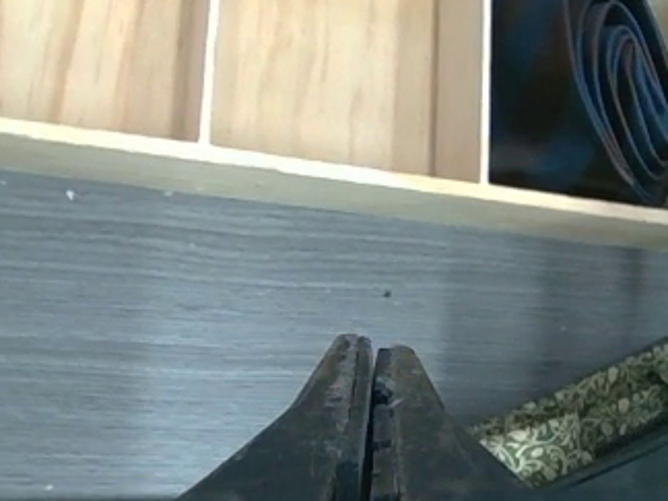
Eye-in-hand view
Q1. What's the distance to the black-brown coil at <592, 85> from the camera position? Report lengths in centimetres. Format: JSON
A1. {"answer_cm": 33.8}

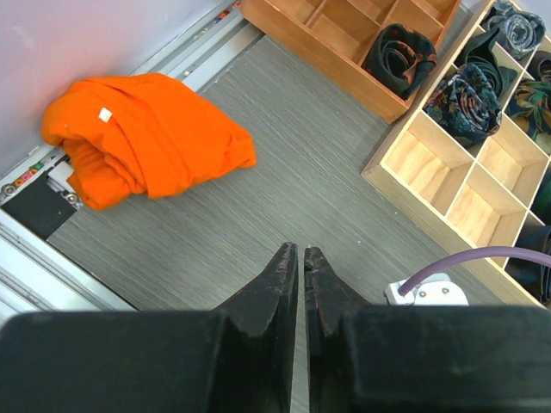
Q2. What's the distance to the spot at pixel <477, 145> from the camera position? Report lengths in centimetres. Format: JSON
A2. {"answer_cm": 51.1}

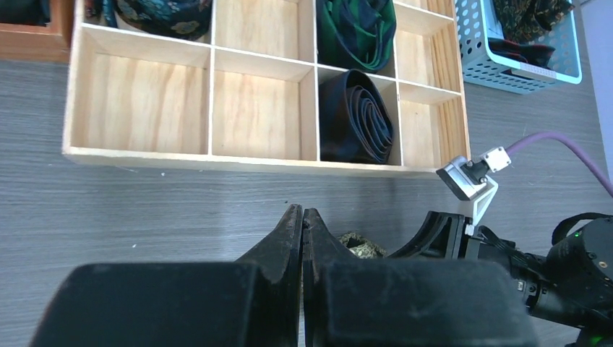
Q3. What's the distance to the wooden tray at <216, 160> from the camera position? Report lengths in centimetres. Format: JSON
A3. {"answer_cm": 28.4}

